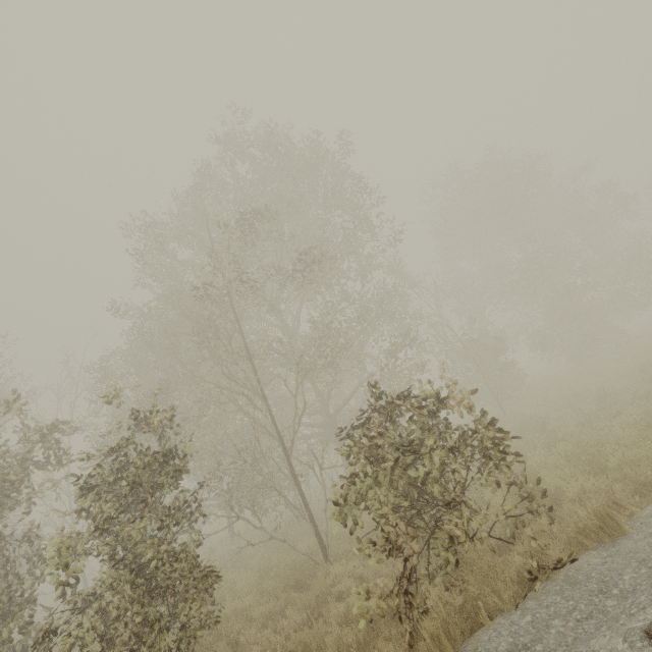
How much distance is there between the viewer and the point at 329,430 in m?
15.9

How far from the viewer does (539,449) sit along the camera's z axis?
9734 mm

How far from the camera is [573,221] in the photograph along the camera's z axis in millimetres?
25609

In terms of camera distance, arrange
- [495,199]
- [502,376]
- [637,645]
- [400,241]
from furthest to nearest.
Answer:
[495,199] → [502,376] → [400,241] → [637,645]

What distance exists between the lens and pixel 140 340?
15.5 m

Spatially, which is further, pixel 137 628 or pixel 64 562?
pixel 137 628

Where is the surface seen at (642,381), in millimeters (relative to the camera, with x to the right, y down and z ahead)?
(11234, 1972, 11578)

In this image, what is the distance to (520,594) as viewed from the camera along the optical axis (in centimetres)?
403

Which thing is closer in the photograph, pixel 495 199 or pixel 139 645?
pixel 139 645

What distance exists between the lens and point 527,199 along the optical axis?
79.1ft

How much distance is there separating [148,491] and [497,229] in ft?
94.5

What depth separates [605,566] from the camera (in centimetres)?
362

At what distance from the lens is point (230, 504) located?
25.1ft

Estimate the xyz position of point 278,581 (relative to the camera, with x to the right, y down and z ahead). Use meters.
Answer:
(-1.13, 6.11, 7.80)

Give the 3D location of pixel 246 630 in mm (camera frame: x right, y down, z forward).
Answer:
(-1553, 5907, 6332)

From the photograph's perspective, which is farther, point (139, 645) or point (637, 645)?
point (139, 645)

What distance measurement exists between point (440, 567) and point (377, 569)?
4.86 feet

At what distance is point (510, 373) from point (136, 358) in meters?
21.2

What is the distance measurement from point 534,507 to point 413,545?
231 cm

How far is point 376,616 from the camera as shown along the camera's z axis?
4996mm

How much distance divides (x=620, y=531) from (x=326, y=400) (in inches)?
503

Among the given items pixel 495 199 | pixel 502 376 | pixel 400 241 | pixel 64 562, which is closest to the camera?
pixel 64 562

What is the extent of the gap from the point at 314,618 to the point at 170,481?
11.8ft
